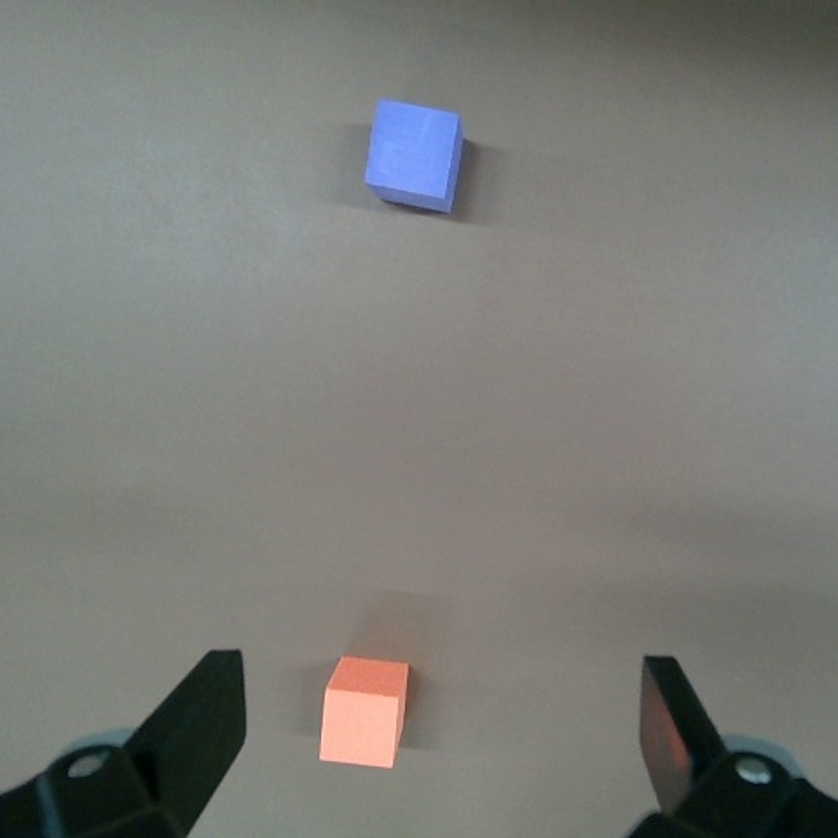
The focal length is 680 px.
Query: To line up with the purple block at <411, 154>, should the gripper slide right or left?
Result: left
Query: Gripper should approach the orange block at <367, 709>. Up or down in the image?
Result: down
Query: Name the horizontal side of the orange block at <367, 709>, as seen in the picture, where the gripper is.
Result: right
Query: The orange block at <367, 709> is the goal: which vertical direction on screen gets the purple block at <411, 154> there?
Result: down
